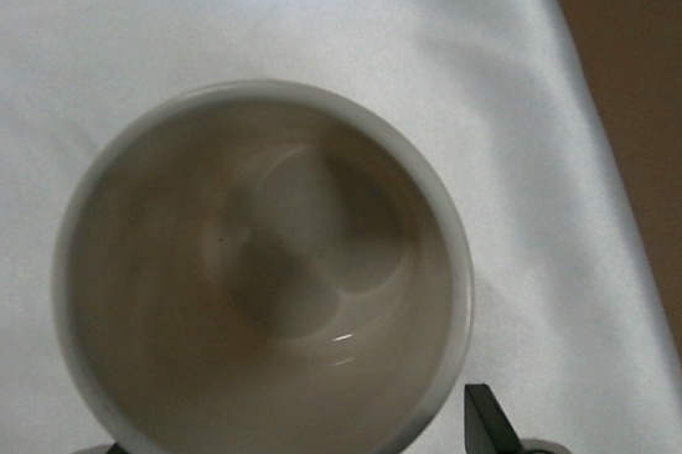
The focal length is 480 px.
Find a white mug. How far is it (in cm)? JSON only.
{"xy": [263, 290], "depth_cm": 18.0}
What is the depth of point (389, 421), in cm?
11.6
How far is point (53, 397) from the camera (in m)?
0.203
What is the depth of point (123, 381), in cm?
10.3
